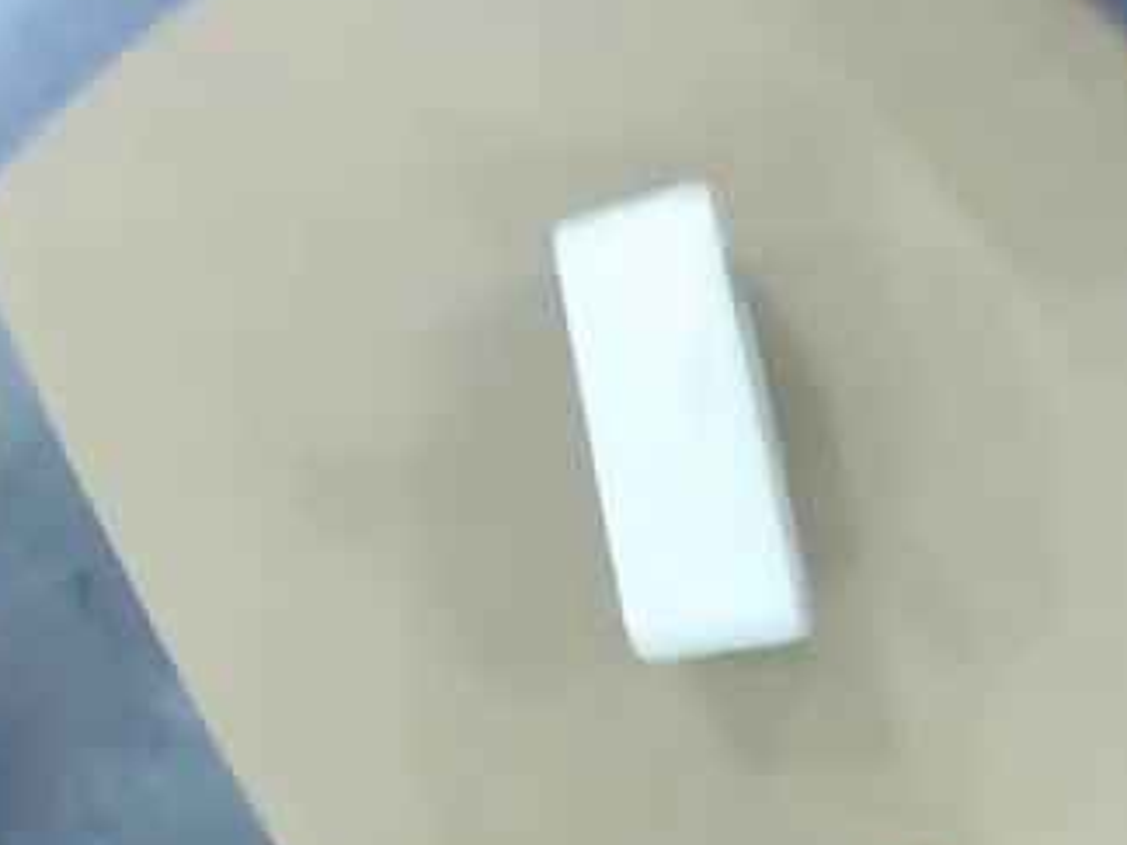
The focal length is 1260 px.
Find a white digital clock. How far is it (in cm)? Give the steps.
Location: (676, 425)
Opposite edges: (637, 200), (724, 650)
Span in the image = √((724 - 637)² + (650 - 200)²) = 458 px
Real span ≈ 13.2 cm
Depth = focal length · real span / span in the image = 1260 · 13.2 / 458 = 36.3 cm
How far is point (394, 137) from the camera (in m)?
0.457
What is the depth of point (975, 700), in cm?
37.9
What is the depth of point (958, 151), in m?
0.393
